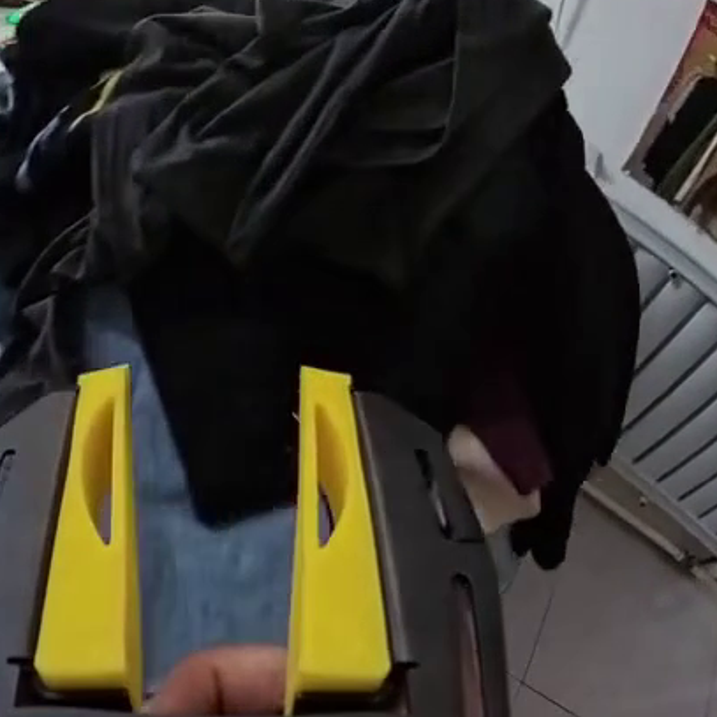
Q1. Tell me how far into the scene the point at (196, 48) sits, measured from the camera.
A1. 12.5in or so.

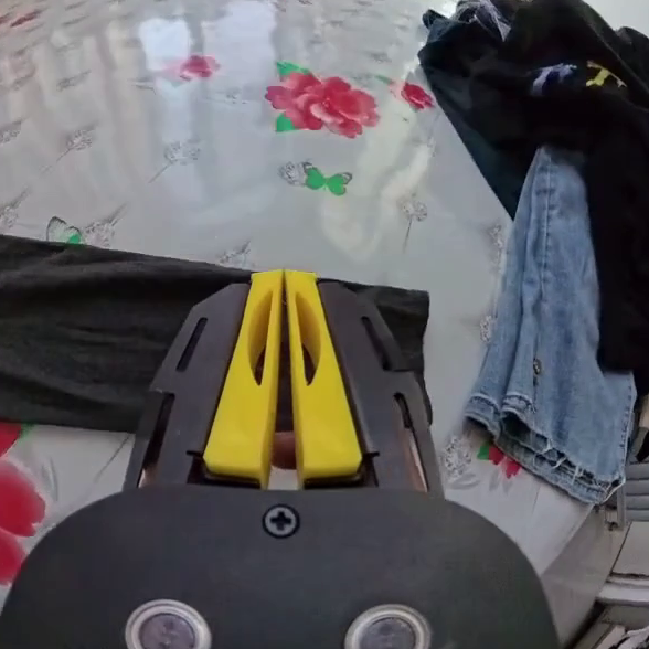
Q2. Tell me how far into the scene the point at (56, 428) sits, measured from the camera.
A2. 6.6in or so.

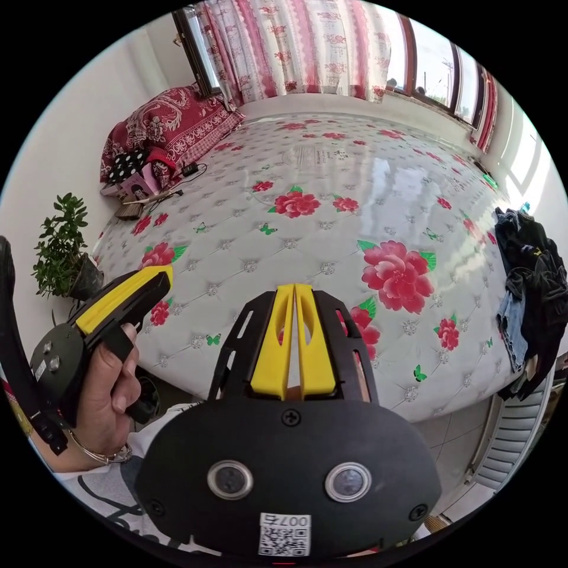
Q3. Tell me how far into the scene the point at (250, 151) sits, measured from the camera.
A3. 32.4in or so.

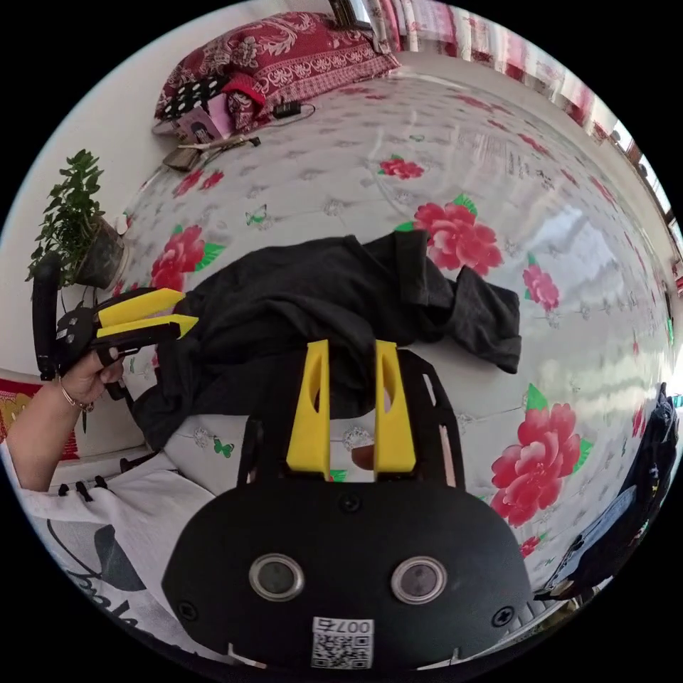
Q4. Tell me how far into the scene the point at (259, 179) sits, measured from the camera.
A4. 13.6in or so.

